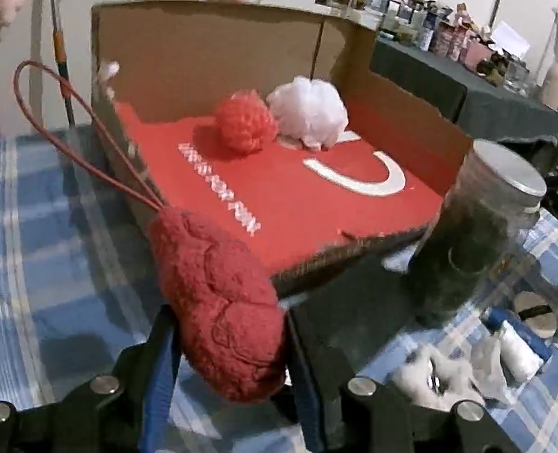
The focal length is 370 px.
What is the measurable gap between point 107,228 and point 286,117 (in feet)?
0.749

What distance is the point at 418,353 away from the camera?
0.727 feet

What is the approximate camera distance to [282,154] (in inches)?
14.97

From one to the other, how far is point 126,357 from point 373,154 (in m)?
0.406

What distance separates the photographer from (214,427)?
0.163 metres

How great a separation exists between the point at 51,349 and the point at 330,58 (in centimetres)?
46.0

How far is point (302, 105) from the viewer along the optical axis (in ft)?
1.239

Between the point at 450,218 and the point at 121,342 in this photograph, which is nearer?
the point at 121,342

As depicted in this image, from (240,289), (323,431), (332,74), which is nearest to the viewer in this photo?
(323,431)

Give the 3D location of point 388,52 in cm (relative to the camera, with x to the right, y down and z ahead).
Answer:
(38.2, -57.7, 110.8)

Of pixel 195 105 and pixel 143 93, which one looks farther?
pixel 195 105

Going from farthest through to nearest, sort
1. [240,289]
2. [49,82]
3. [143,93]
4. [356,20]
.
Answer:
[356,20] → [49,82] → [143,93] → [240,289]

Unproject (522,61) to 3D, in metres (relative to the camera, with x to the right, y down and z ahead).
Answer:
(1.286, -0.827, 1.474)

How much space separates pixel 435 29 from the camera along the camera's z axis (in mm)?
1266

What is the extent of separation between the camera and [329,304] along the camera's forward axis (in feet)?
0.521

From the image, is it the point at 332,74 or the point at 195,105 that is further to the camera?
the point at 332,74

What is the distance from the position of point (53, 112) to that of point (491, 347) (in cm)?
127.6

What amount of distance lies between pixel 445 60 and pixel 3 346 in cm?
156.1

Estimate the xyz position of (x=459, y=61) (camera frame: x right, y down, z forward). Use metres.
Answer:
(0.839, -0.730, 1.416)

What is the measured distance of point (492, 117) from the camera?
3.489 ft

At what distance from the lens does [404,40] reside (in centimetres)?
125.4

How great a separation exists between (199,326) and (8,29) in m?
1.175

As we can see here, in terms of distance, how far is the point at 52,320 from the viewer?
0.180 meters
